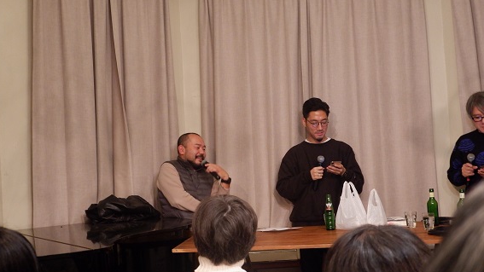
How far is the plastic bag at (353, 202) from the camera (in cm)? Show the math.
Edge pixels: (350, 181), (350, 229)
Actual size ~ 31.2 cm
Size in the image = 229 - 181 = 48 px
Focal length ~ 640 px
Depth = focal length * actual size / size in the image = 640 * 31.2 / 48 = 416.0 cm
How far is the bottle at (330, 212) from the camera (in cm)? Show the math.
Edge pixels: (328, 194), (330, 230)
Actual size ~ 24.0 cm
Size in the image = sqrt((330 - 328)**2 + (230 - 194)**2) = 36 px
Depth = focal length * actual size / size in the image = 640 * 24.0 / 36 = 426.7 cm
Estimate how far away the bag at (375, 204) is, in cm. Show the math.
Edge pixels: (374, 188), (377, 225)
Actual size ~ 24.3 cm
Size in the image = sqrt((377 - 374)**2 + (225 - 188)**2) = 37 px
Depth = focal length * actual size / size in the image = 640 * 24.3 / 37 = 420.3 cm
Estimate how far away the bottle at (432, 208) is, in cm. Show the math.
Edge pixels: (432, 188), (435, 224)
Actual size ~ 24.0 cm
Size in the image = sqrt((435 - 432)**2 + (224 - 188)**2) = 36 px
Depth = focal length * actual size / size in the image = 640 * 24.0 / 36 = 426.7 cm
